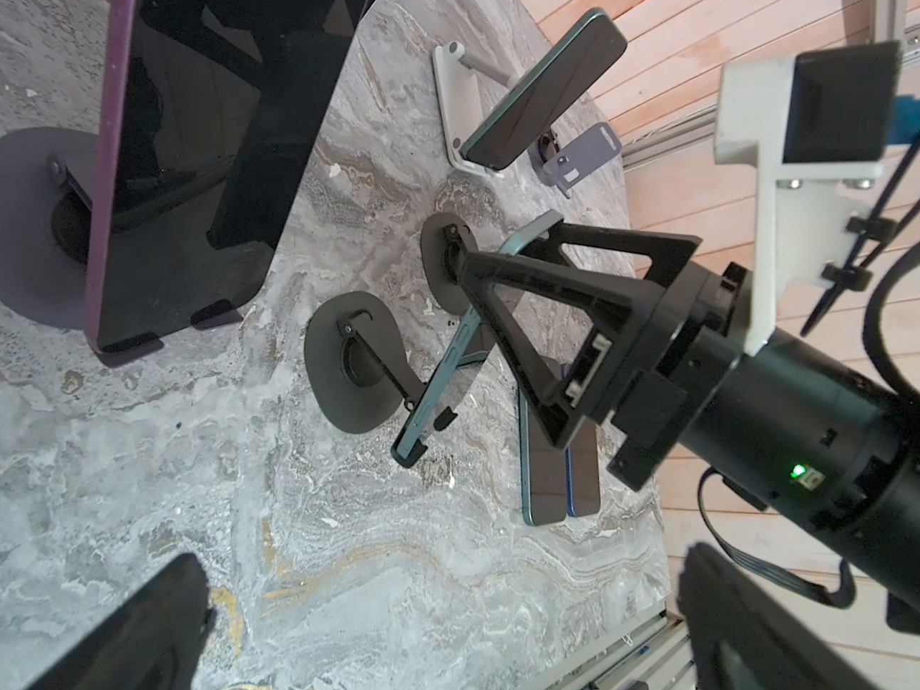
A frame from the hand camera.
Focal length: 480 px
### Is the gripper situated to the left of the purple phone located at (222, 102)? (yes/no)
No

### In the displayed image, does the purple phone located at (222, 102) lie down or up relative to the teal phone located at (450, 369)?
up

### Which way along the image's horizontal axis does the teal phone located at (450, 369) need to go to meet the purple phone located at (222, 102)? Reply with left or right.
left

### Suppose the purple phone located at (222, 102) doesn't move. Would the teal phone located at (450, 369) have to travel farther from the camera or closer to the camera to reach it?
closer

